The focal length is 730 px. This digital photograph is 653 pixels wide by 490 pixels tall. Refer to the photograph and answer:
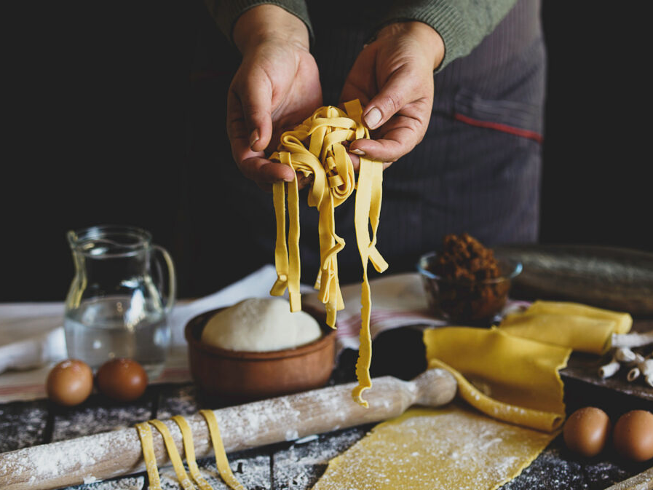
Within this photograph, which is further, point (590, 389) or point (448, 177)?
point (448, 177)

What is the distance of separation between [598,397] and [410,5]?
700mm

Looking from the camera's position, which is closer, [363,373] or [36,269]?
[363,373]

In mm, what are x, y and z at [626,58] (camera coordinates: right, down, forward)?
(988, -614, 2376)

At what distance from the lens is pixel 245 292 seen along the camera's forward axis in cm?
155

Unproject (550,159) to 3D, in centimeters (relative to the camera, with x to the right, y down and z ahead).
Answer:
(81, -31, 262)

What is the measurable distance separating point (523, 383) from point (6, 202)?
1994 mm

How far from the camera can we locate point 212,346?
3.74 feet

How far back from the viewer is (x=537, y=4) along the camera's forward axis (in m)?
1.70

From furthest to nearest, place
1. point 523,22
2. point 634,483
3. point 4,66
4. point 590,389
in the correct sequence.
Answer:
point 4,66, point 523,22, point 590,389, point 634,483

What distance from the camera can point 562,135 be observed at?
257cm

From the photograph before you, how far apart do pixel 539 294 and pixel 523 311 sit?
0.13m

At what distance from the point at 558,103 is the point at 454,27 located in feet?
4.82

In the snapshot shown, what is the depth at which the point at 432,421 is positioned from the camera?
3.70 feet

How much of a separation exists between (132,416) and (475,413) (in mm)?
544

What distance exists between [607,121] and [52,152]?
1.89 metres

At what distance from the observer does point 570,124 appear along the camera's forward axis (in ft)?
8.35

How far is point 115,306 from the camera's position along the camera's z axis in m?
1.24

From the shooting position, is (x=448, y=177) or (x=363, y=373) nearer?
(x=363, y=373)

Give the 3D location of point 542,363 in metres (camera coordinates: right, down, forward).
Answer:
(0.34, 0.19, 1.15)

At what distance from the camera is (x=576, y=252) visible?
169 centimetres

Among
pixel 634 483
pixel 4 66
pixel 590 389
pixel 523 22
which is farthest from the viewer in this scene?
pixel 4 66

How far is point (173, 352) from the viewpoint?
53.9 inches
